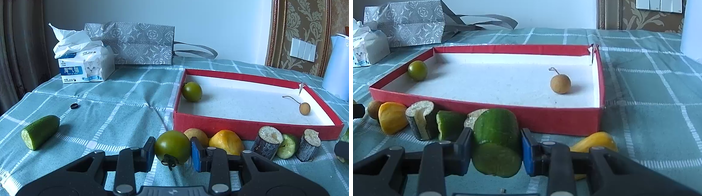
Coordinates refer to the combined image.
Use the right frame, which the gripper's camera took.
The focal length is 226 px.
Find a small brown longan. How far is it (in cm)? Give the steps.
Pixel: (560, 83)
Edges: (550, 81), (570, 79)
Apparent size = √((570 - 550)² + (81 - 79)²) = 20 px
Actual size ≈ 2.6 cm
Depth = focal length × actual size / apparent size = 226 × 2.6 / 20 = 29.4 cm
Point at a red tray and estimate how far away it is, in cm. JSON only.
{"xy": [473, 104], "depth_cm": 23.0}
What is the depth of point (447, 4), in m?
0.842
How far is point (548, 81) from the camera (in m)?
0.323
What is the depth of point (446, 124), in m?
0.219
